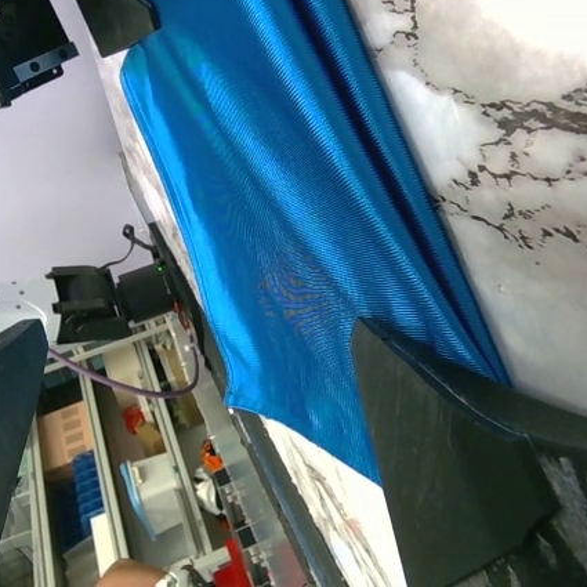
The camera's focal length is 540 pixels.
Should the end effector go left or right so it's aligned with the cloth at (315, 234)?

Right.

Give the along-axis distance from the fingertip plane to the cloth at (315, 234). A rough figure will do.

2 cm.

